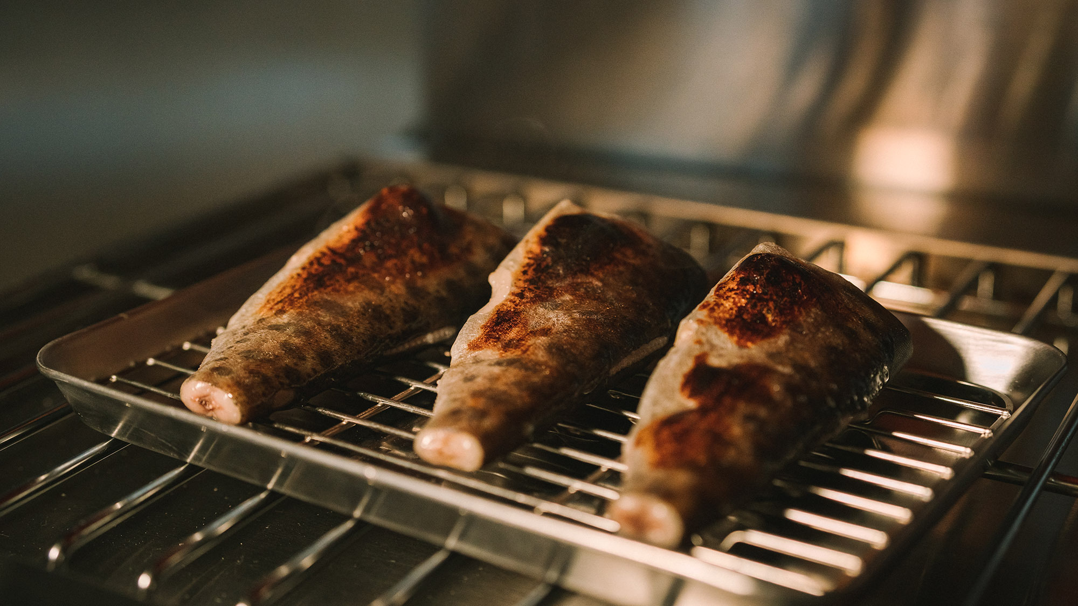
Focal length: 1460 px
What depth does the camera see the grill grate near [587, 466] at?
42.2 centimeters

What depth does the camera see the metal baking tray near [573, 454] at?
41.0 centimeters

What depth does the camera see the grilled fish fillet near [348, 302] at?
47.2 centimeters

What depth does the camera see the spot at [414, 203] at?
50.6 centimeters

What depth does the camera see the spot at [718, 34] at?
70.7 centimeters

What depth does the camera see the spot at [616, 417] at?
44.4 centimeters

